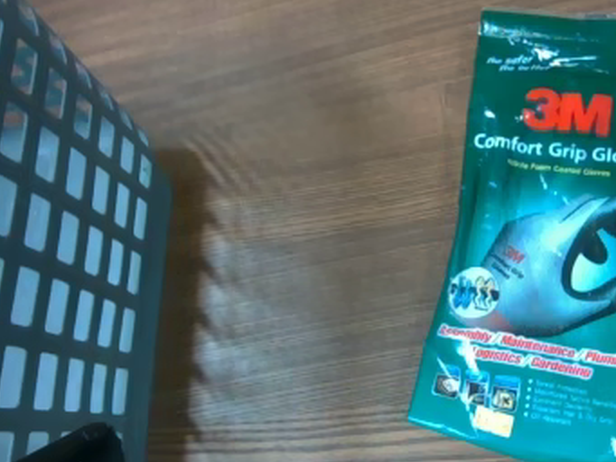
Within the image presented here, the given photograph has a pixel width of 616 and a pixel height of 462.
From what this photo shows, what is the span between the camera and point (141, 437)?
0.39m

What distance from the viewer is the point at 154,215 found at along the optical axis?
0.43 meters

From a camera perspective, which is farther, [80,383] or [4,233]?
[80,383]

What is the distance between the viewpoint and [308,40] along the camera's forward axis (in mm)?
469

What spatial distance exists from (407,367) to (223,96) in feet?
0.84

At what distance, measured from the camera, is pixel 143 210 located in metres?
0.41

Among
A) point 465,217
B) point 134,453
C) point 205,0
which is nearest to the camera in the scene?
point 465,217

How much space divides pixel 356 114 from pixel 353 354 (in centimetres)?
17.4

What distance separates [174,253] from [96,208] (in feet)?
0.32

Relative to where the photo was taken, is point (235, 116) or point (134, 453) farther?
point (235, 116)

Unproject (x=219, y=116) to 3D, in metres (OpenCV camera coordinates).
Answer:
(-0.065, -0.088, 0.473)

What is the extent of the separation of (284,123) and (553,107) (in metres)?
0.20

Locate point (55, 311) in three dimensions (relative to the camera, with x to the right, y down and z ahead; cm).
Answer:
(-12.3, 4.0, 31.5)

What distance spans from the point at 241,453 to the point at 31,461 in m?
0.32

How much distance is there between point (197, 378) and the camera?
40.6 cm

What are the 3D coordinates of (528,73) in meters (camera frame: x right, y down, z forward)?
(0.148, -0.107, 0.378)

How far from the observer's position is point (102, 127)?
14.53 inches

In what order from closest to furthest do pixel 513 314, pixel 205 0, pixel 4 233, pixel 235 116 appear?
1. pixel 4 233
2. pixel 513 314
3. pixel 235 116
4. pixel 205 0

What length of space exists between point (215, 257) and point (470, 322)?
0.622 feet

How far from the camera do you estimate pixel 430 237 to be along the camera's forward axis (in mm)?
381

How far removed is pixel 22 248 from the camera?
0.30m

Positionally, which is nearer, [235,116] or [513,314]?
[513,314]

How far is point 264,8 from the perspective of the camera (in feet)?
1.62
